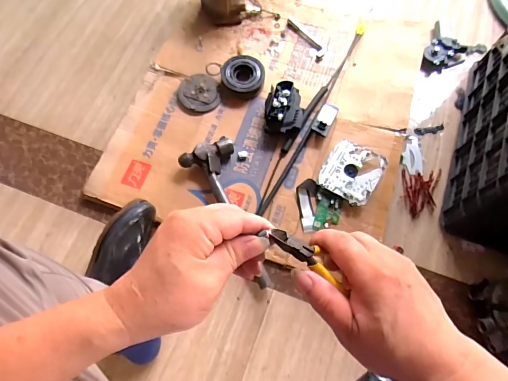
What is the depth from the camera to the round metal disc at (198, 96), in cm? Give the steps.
Edge pixels: (176, 94), (219, 94)
True size across the view ≈ 10.5 cm
Apparent size = 219 - 176 = 43 px
Focal length ≈ 360 px
Distance = focal length * true size / apparent size = 360 * 10.5 / 43 = 87.9 cm
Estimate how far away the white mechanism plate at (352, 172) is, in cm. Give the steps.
Edge pixels: (368, 148), (339, 196)
True size across the view ≈ 12.0 cm
Apparent size = sqrt((368 - 339)^2 + (196 - 148)^2) = 56 px
Distance = focal length * true size / apparent size = 360 * 12.0 / 56 = 77.1 cm
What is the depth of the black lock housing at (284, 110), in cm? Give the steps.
Edge pixels: (283, 80), (283, 134)
True size across the view ≈ 12.2 cm
Apparent size = 134 - 80 = 54 px
Distance = focal length * true size / apparent size = 360 * 12.2 / 54 = 81.3 cm
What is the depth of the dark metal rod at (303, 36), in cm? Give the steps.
Edge pixels: (286, 21), (321, 49)
True size across the view ≈ 11.6 cm
Apparent size = sqrt((321 - 286)^2 + (49 - 21)^2) = 45 px
Distance = focal length * true size / apparent size = 360 * 11.6 / 45 = 92.8 cm
